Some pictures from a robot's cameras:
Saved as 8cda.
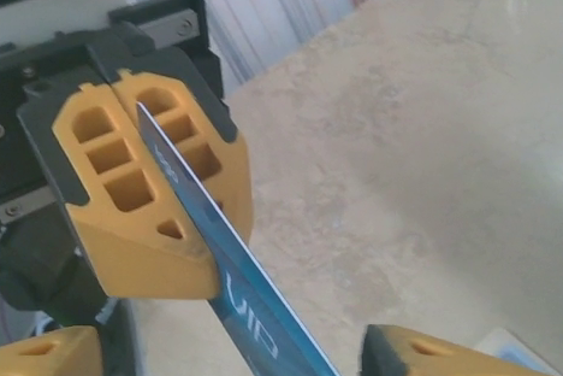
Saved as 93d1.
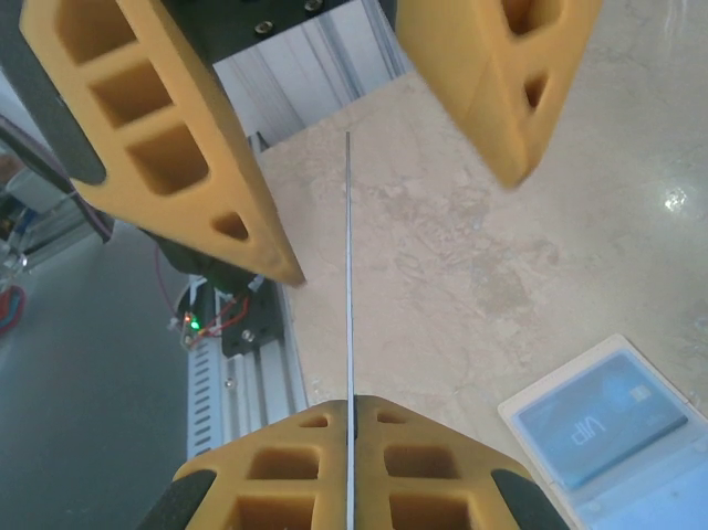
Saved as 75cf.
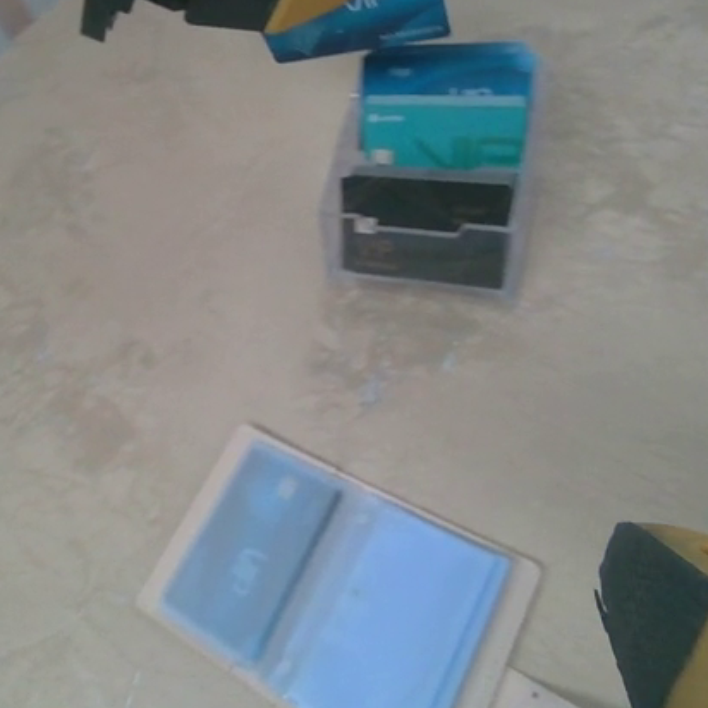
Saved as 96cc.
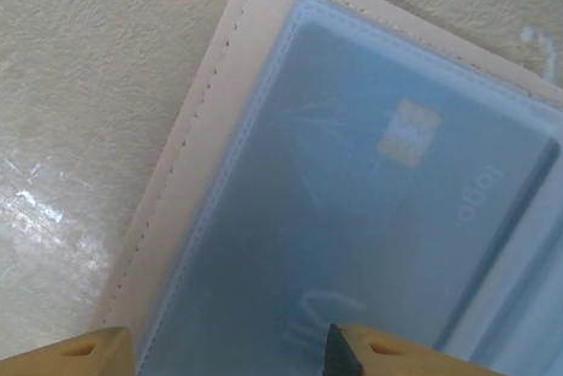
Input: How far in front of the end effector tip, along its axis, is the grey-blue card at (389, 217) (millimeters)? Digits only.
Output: 10
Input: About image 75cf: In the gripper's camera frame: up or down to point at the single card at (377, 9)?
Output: up
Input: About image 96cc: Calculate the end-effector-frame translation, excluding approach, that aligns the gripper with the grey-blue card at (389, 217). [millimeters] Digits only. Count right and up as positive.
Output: 30, 24
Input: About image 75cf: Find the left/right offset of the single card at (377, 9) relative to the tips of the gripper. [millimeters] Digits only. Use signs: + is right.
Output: 46
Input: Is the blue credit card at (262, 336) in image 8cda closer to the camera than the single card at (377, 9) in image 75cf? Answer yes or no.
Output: Yes.
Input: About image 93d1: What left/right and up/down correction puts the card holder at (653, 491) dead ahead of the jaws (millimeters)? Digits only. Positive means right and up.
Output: 177, -165
